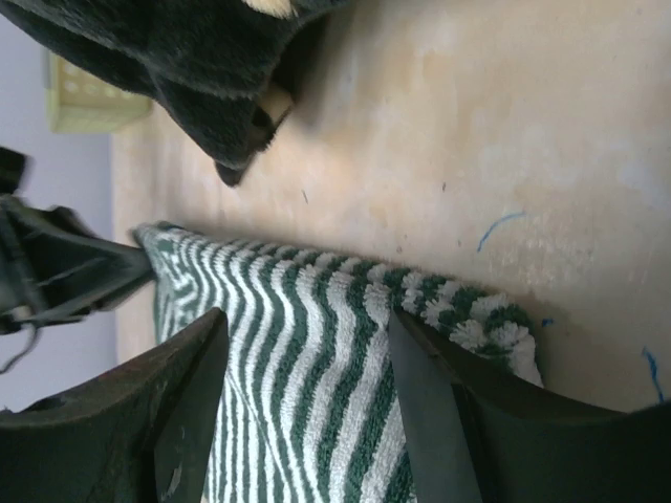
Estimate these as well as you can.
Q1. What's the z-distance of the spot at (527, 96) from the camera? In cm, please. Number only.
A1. 11.5

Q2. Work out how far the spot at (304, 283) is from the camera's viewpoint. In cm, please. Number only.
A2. 17.3

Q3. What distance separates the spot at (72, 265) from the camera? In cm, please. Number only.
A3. 33.3

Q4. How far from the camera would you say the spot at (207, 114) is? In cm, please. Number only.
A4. 15.9

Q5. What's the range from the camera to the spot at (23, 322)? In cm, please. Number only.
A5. 32.1

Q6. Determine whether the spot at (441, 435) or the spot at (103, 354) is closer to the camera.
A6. spot at (441, 435)

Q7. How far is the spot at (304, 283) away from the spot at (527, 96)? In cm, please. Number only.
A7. 9.8

